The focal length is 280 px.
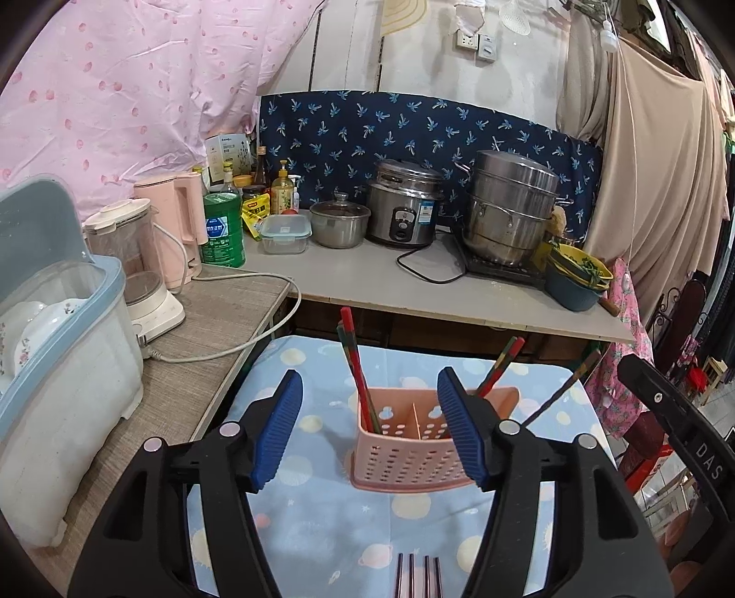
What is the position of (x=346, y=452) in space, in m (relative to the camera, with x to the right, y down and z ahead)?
(-0.031, 0.215, 0.352)

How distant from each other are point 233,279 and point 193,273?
105 millimetres

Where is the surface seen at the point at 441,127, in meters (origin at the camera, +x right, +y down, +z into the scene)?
(0.270, -0.634, 0.887)

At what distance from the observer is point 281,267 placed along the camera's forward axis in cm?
70.8

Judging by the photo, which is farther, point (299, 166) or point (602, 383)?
point (299, 166)

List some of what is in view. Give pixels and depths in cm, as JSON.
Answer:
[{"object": "planet-print desk cloth", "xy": [321, 520], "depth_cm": 26.2}, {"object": "pink utensil holder", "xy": [408, 455], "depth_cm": 24.9}]

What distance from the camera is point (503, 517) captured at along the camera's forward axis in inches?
1.70

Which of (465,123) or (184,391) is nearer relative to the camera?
(184,391)

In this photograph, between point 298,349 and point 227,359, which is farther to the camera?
point 298,349

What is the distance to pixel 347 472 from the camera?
0.325 m

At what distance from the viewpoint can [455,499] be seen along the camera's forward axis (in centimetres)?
29.4

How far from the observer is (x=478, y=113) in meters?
0.835

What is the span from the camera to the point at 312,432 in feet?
1.225

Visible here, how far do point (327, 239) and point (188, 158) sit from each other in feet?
1.682

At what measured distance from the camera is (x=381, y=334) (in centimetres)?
76.8

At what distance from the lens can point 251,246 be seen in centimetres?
80.0

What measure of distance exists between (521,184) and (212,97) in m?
0.969

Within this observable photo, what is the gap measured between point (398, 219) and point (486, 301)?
1.158 ft
